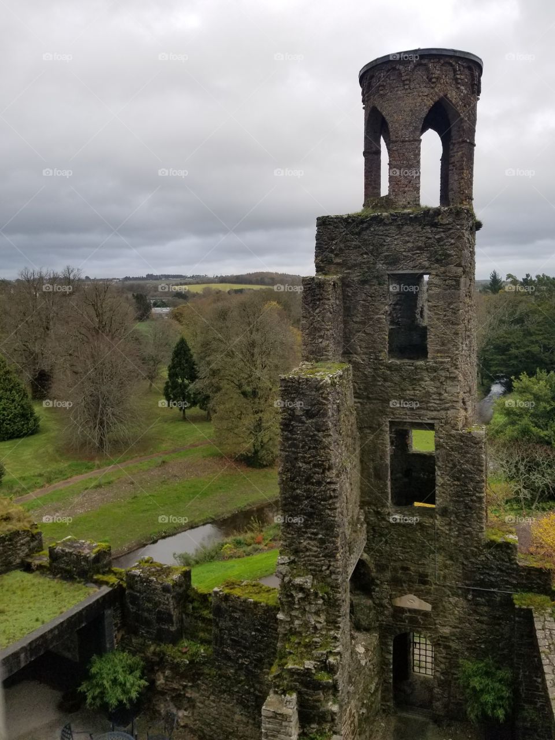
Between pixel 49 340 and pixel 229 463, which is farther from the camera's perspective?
pixel 49 340

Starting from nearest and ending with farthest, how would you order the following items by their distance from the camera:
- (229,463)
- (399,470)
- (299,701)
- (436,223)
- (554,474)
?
1. (299,701)
2. (436,223)
3. (399,470)
4. (554,474)
5. (229,463)

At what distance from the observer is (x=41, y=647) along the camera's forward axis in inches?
370

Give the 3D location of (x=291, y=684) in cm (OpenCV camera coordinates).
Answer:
(20, 446, 763)

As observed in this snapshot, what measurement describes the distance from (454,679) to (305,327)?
22.3 feet

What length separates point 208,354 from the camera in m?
34.8

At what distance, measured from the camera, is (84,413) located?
2927cm

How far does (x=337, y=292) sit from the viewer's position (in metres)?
9.53

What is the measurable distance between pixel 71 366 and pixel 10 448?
19.3 ft

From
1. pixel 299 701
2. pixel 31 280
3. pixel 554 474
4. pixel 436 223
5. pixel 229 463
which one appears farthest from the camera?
pixel 31 280

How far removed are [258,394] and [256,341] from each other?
313 cm

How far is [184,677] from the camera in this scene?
997 centimetres

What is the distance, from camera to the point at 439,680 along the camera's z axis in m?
9.69

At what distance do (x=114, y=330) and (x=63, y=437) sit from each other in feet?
25.9

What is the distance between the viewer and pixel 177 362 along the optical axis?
1409 inches

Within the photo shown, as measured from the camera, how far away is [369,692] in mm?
9305

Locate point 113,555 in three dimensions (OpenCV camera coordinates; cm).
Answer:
(-588, 662, 1919)

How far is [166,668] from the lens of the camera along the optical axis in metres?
10.2

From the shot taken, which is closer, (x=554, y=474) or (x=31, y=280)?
(x=554, y=474)

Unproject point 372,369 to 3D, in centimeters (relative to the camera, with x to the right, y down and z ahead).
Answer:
(173, -2, 980)

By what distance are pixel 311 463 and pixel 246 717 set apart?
509 centimetres

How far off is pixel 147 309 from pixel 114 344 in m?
27.5

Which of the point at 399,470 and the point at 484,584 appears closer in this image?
the point at 484,584
